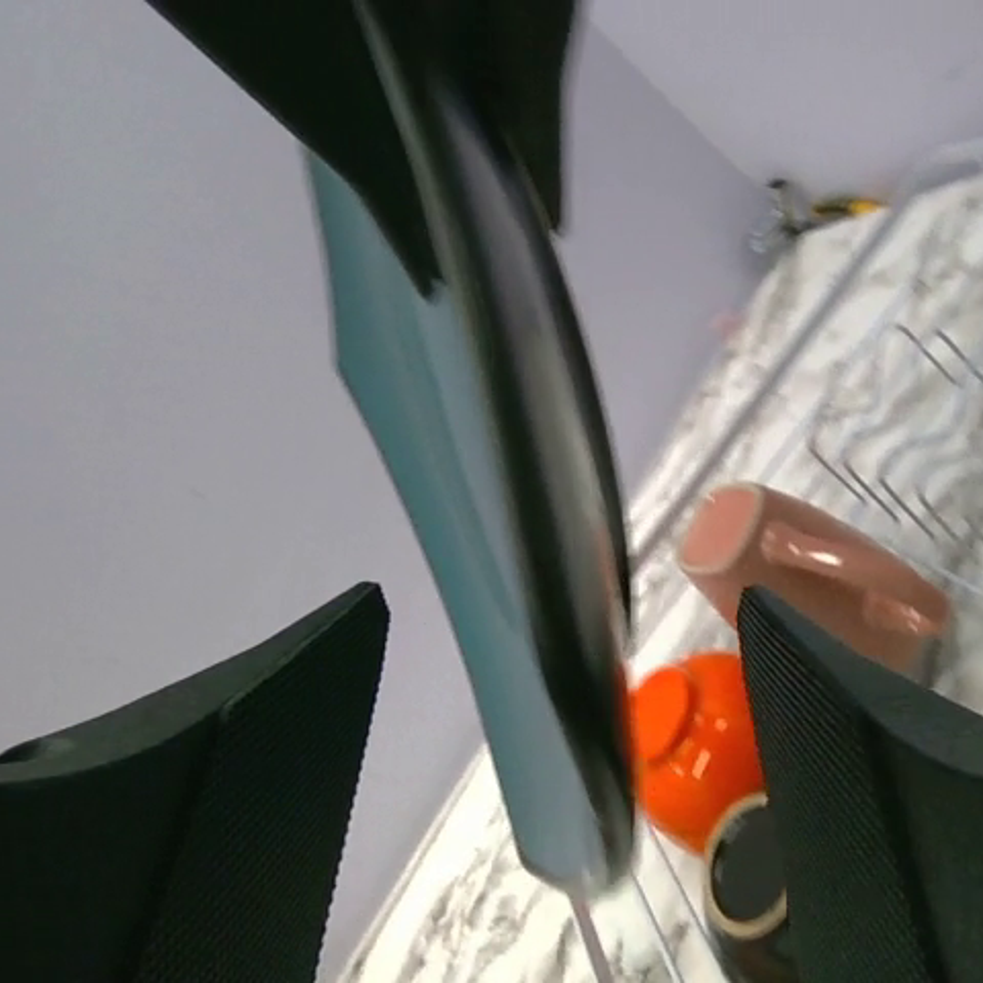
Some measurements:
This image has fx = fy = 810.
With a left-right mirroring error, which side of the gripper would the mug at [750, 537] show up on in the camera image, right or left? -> left
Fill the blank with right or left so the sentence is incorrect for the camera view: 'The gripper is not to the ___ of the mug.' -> left
